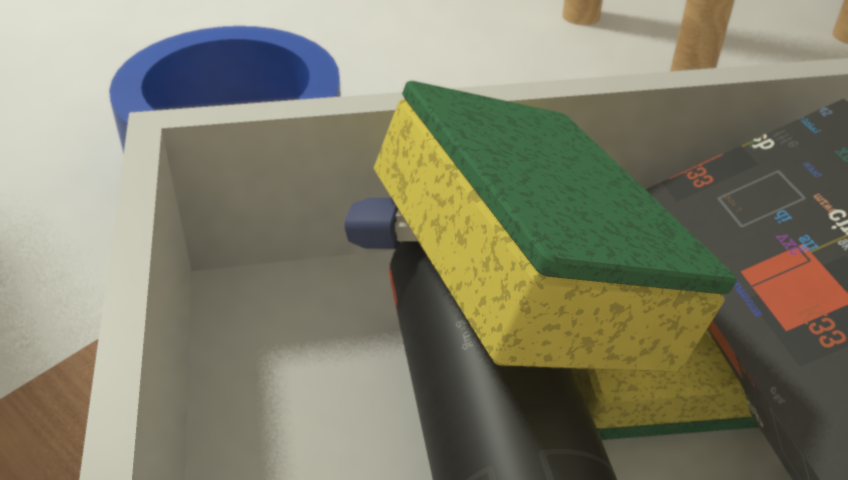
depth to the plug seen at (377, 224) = 306 mm
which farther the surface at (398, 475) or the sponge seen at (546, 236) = The surface at (398, 475)
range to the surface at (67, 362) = 335 mm
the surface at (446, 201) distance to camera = 265 mm
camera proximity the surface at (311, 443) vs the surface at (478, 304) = The surface at (478, 304)
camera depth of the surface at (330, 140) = 339 mm
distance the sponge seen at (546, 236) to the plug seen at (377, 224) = 92 mm
